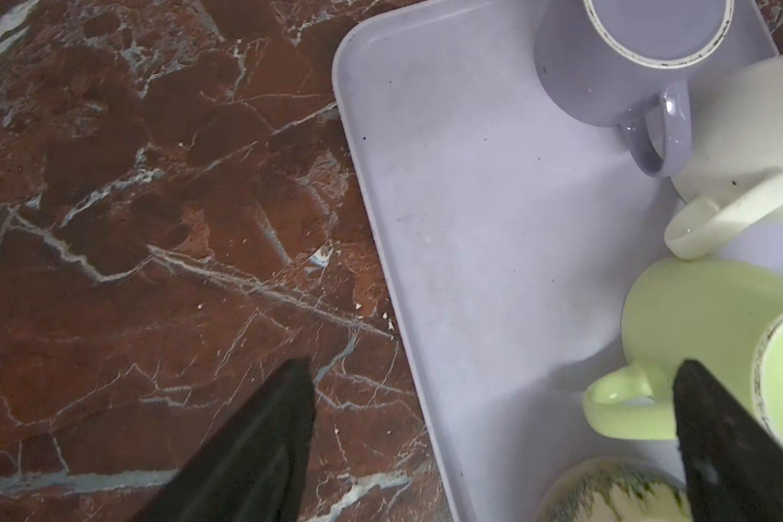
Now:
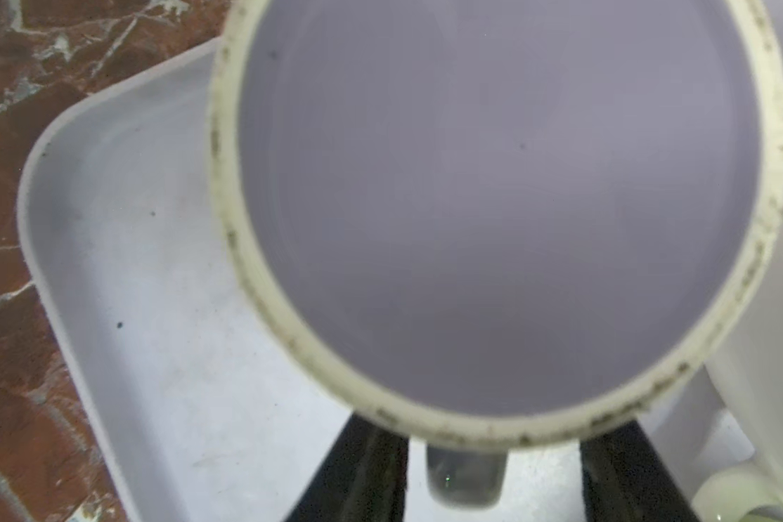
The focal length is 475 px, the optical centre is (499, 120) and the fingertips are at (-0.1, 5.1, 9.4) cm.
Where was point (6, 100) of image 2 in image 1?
[312, 21]
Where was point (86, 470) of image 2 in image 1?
[326, 226]
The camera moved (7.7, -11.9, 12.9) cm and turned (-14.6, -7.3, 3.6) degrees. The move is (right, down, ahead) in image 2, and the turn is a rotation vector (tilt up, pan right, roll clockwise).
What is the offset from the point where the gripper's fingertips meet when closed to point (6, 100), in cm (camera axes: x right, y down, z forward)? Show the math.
Same point in image 1: (312, 21)
Lens distortion: small
Corrected for the turn = (312, 21) rotated by (14.6, 7.3, -3.6) degrees = (356, -97)
Parallax in x = 356 - 6 = 350 px
Pixels from centre = 356 - 499 = -143 px
Depth = (focal length * move right - pixels from centre * move ahead) / parallax = (475 * 7.7 - (-143) * 12.9) / 350 = (3657.5 - (-1844.7)) / 350 = 5502.2 / 350 = 15.7 cm
Right of the camera = (x - centre x) * depth / focal length = (6 - 499) * 15.7 / 475 = -16.3 cm
Down from the camera = (y - centre y) * depth / focal length = (100 - 120) * 15.7 / 475 = -0.7 cm
From the fingertips = (right, down, depth) - fingertips = (-16.3, -0.7, 15.7) - (-0.1, 5.1, 9.4) = (-16.2, -5.8, 6.3) cm
Between the fingers? no
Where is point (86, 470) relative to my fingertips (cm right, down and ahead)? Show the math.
Same point in image 1: (326, 226)
Lens distortion: small
Corrected for the turn = (326, 226) rotated by (14.6, 7.3, -3.6) degrees = (398, 110)
Parallax in y = 110 - 470 = -360 px
Pixels from centre = 110 - 120 = -10 px
Depth = (focal length * move down - pixels from centre * move ahead) / parallax = (475 * (-11.9) - (-10) * 12.9) / (-360) = (-5652.5 - (-129)) / (-360) = -5523.5 / (-360) = 15.3 cm
Right of the camera: about -13.4 cm
Down from the camera: about 10.6 cm
From the fingertips = (right, down, depth) - fingertips = (-13.4, 10.6, 15.3) - (-0.1, 5.1, 9.4) = (-13.3, 5.5, 5.9) cm
Between the fingers? no
